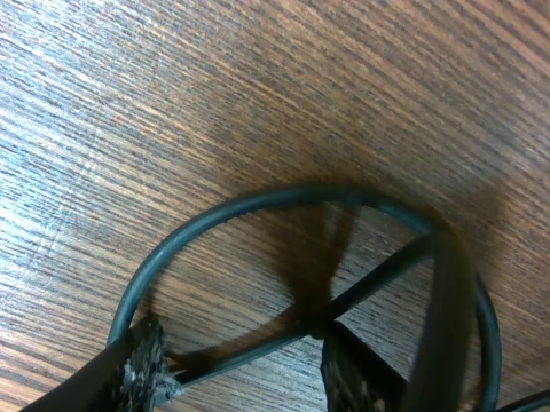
### What depth would a depth sensor at the camera report for the point at (434, 49) in centimetres? Answer in JSON.
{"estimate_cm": 8.1}

### If I drew a straight line from the point at (221, 16) to the point at (312, 184), how long would it be in centimetres? Answer in JSON.
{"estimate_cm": 4.0}

### Check: the point at (532, 351) nearer than 28 centimetres to camera? Answer in JSON.
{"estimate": true}

### please estimate depth for the point at (312, 184)
(in centimetres) Answer in JSON.
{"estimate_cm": 8.7}

### Need depth of the point at (485, 180) from the camera. (in centimetres) Answer in JSON.
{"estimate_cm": 9.3}

### Tell me the distance from the viewpoint to the point at (240, 142). (in centimetres) Answer in JSON.
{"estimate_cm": 8.1}

### Distance of the point at (350, 232) from the lens in centimetres? Answer in JSON.
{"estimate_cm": 9.3}

